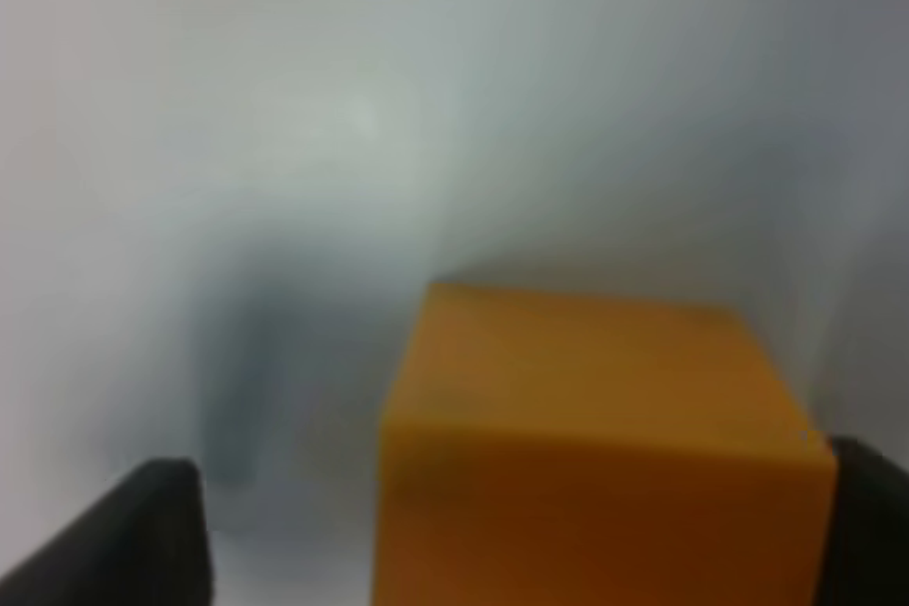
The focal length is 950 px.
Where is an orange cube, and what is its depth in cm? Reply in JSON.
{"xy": [596, 445], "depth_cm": 8.8}
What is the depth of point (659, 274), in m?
0.117
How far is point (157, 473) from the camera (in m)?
0.111
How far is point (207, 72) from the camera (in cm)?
11.3
